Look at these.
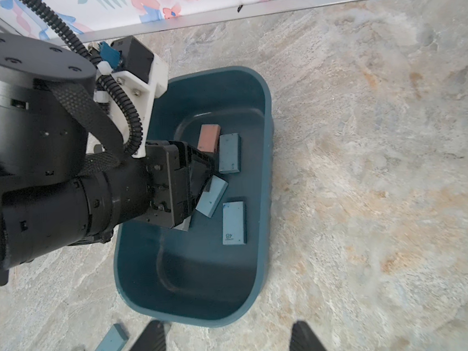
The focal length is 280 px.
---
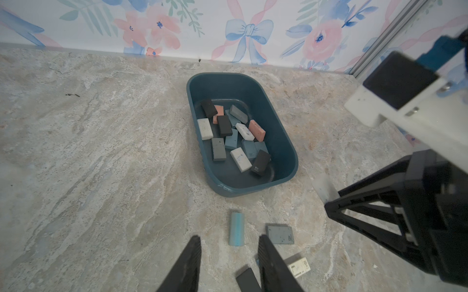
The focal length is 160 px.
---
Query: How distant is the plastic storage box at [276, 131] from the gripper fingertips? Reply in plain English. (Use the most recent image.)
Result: Distance from the fingertips to the plastic storage box at [276, 131]: 25.8 centimetres.
